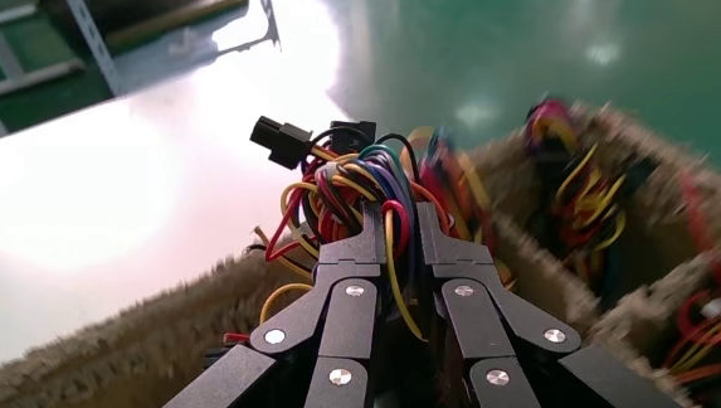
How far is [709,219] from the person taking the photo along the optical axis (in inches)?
10.17

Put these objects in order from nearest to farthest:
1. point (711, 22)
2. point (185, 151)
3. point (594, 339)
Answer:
point (594, 339), point (185, 151), point (711, 22)

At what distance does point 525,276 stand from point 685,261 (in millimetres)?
86

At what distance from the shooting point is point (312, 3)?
2570 millimetres

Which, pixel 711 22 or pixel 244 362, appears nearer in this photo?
pixel 244 362

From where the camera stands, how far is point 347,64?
84.67 inches

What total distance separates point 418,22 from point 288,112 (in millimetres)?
1684

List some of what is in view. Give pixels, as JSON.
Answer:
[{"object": "wires", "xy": [368, 174]}]

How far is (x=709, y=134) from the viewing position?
1.673 metres

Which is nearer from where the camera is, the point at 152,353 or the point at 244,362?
the point at 244,362

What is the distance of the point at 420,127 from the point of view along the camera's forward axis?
5.973 ft

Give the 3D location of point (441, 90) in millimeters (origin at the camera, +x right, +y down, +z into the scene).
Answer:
(288, -406, 1969)

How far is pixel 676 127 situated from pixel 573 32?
64.3 cm

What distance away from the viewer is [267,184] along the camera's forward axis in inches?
27.89

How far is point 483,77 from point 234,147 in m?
1.424

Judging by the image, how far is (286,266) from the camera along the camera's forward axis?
0.821 ft

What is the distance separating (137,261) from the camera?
0.634m

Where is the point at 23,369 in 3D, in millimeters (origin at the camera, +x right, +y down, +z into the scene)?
(-136, 67, 219)
